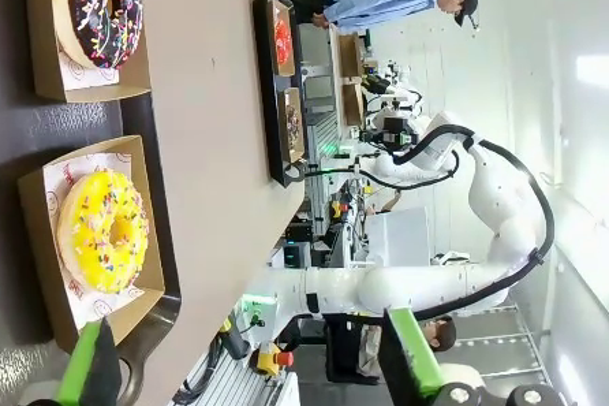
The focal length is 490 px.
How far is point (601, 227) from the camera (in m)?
2.84
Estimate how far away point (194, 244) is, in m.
0.58
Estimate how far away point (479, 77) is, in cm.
451.9
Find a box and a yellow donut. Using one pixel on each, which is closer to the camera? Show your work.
Box: at (133, 82), depth ≈ 41.4 cm
Yellow donut: at (103, 226), depth ≈ 33.2 cm
Depths: 33.2 < 41.4
Answer: yellow donut
